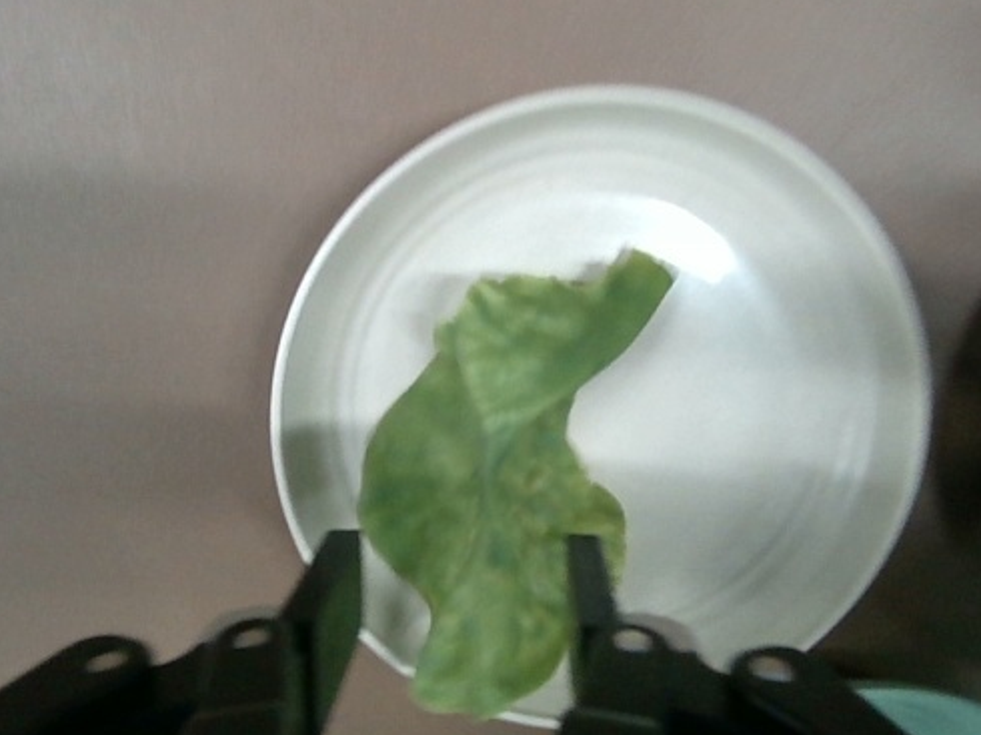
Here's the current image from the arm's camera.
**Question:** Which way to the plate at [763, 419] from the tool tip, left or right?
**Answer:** I'd say right.

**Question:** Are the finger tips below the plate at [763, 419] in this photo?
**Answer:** Yes.

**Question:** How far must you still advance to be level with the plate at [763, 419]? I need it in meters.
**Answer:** About 0.089 meters, forward only.

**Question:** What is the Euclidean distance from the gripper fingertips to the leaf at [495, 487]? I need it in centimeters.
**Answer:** 3.6 centimeters in a straight line.

